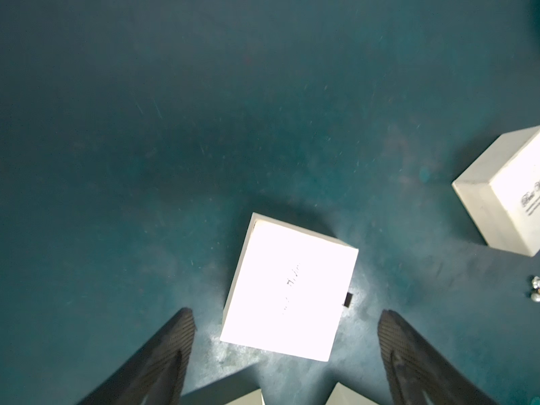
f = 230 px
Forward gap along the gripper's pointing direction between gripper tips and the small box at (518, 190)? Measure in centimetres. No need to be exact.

About 11 centimetres along the axis.

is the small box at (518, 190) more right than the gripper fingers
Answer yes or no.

Yes

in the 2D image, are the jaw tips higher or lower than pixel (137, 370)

In the 2D image, the jaw tips appear higher than pixel (137, 370).

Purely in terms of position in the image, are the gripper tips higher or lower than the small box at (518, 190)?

In the image, the gripper tips appear lower than the small box at (518, 190).

